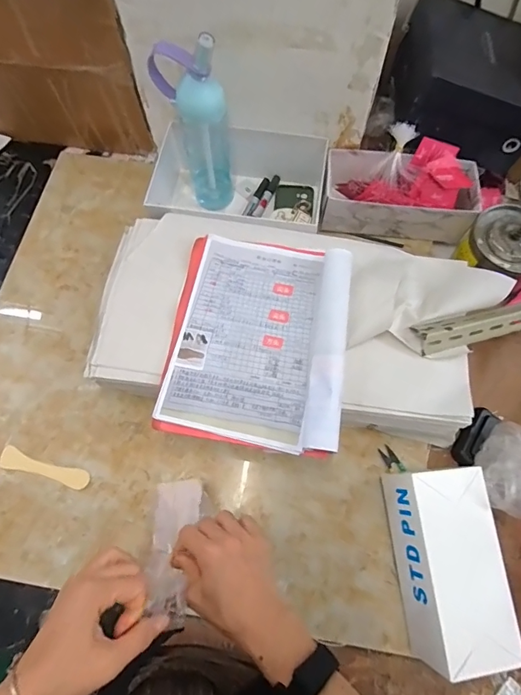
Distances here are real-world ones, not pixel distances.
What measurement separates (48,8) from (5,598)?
3.004ft

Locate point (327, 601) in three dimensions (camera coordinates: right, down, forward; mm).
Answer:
(96, 363, 601)

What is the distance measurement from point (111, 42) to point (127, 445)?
712mm

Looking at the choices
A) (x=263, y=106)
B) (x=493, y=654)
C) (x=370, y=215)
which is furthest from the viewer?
(x=370, y=215)

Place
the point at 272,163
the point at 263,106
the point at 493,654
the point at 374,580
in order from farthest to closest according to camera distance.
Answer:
the point at 272,163, the point at 263,106, the point at 374,580, the point at 493,654

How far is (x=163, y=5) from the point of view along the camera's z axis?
2.002 feet

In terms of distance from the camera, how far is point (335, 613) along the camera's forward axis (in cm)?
59.9

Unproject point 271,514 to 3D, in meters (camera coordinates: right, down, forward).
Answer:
(0.017, 0.259, 0.652)

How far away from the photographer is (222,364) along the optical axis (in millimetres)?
617

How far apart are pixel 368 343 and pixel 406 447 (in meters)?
0.19

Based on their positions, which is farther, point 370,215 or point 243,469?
point 370,215

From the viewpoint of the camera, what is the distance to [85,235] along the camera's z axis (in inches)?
32.92

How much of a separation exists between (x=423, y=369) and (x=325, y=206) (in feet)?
1.16

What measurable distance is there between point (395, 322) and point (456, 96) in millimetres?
421

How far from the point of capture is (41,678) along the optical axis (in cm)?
30.0

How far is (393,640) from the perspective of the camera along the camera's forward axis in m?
0.59

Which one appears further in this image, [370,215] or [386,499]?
[370,215]

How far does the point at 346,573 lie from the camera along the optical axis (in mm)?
623

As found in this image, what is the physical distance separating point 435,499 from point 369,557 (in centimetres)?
15.2

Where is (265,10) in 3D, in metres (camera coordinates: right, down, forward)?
(0.007, -0.474, 0.590)

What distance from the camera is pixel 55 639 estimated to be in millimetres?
315

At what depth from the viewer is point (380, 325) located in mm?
602

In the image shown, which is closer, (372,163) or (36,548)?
(36,548)
